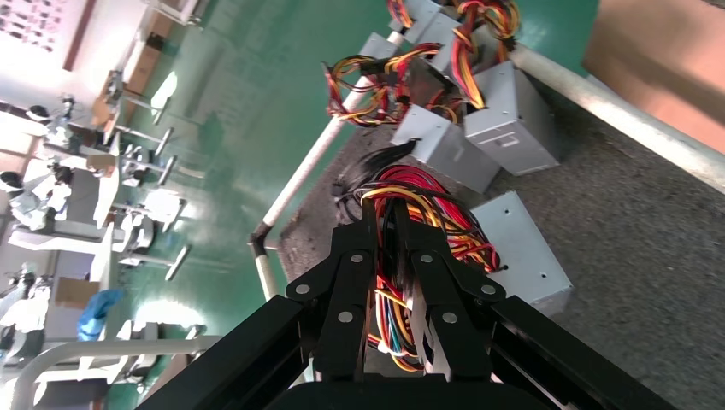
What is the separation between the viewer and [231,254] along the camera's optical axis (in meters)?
3.250

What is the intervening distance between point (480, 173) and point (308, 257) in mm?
474

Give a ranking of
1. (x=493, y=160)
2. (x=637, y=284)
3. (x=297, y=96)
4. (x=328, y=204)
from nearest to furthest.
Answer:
(x=637, y=284), (x=493, y=160), (x=328, y=204), (x=297, y=96)

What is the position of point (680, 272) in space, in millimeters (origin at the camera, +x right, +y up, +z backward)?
(348, -70, -403)

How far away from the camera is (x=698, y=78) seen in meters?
0.389

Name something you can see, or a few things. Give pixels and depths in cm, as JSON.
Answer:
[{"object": "table", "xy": [650, 214], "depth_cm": 43.4}]

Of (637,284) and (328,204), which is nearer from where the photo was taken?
(637,284)

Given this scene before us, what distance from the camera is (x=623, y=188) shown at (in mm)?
460

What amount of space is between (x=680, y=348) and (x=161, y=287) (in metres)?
4.702

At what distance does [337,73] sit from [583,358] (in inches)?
23.75

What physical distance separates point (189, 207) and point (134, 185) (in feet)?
5.701

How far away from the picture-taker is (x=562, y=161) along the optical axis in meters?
0.520

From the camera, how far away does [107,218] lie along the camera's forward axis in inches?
169.49

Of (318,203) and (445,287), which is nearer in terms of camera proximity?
(445,287)

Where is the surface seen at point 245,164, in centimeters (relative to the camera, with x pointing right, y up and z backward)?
(-109.7, 41.4, -348.6)

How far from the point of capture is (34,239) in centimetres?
374.3

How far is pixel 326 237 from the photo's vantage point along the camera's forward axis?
855 mm

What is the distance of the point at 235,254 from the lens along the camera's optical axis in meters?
3.199
